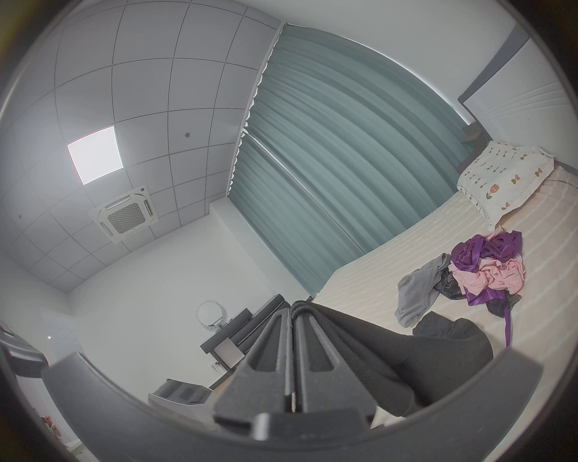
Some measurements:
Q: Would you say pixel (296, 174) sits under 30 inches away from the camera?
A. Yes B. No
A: B
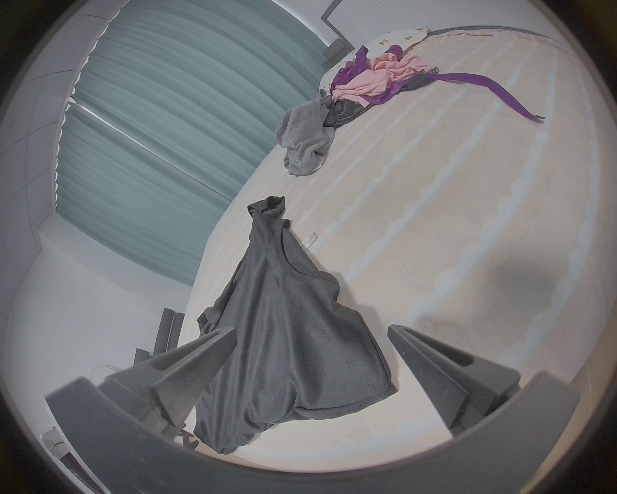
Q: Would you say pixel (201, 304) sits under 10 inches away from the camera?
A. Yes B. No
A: B
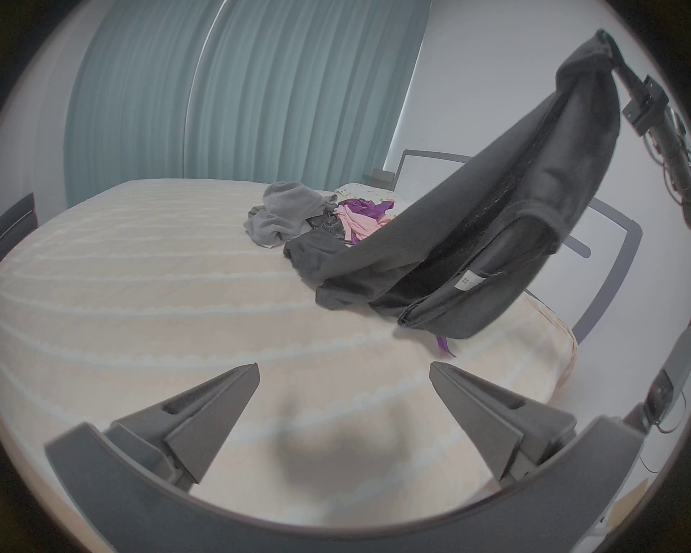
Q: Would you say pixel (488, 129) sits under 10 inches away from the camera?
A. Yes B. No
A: B
